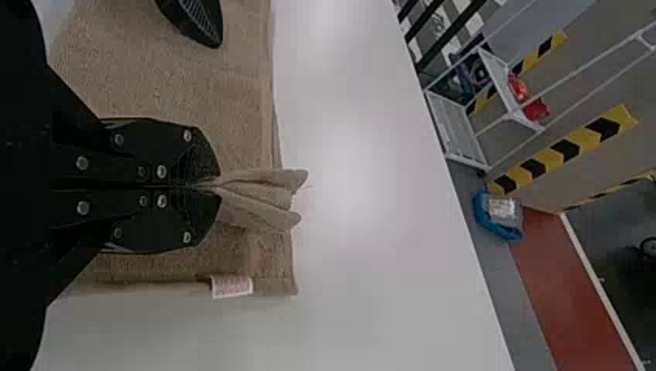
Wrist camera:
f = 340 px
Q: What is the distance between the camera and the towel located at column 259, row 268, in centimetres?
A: About 25.3 centimetres from the camera.
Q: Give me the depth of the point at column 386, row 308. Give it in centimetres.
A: 29.8 centimetres or so.
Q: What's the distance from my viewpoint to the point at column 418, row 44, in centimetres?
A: Looks like 276.2 centimetres.
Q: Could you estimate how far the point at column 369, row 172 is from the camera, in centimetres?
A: About 38.0 centimetres.
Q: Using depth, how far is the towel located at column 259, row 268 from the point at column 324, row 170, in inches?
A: Just about 5.1 inches.
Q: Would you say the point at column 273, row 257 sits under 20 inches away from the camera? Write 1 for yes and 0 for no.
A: 1
